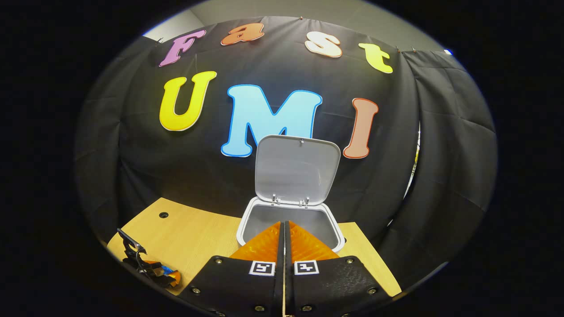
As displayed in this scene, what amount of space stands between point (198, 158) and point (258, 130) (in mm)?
287

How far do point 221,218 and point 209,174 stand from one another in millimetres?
248

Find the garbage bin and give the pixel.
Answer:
(290, 218)

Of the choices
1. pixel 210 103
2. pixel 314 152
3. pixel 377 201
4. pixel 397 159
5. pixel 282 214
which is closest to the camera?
pixel 314 152

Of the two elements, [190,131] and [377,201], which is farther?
[377,201]

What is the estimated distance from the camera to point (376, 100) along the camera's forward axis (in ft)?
1.615

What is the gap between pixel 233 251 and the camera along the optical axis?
390 millimetres

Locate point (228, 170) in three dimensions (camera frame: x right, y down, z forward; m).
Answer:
(-0.214, 0.055, 0.537)

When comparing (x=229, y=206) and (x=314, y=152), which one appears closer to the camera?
(x=314, y=152)

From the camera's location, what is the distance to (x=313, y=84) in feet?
1.551

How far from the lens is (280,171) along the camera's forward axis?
0.329 meters

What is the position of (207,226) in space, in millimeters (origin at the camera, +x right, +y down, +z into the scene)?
(-333, 335, 499)

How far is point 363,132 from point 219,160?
0.607 meters

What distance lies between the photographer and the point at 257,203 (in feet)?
1.123

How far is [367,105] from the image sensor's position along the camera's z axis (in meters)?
0.495

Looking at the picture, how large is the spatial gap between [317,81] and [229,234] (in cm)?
78.7

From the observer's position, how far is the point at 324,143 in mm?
299

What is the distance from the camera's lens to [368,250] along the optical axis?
0.403m
